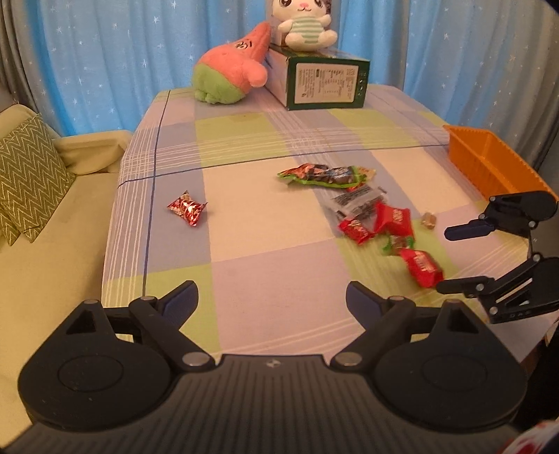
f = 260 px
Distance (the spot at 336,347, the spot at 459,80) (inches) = 42.9
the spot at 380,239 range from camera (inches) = 11.8
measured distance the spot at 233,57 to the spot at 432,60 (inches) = 30.4
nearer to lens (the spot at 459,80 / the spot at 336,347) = spot at 336,347
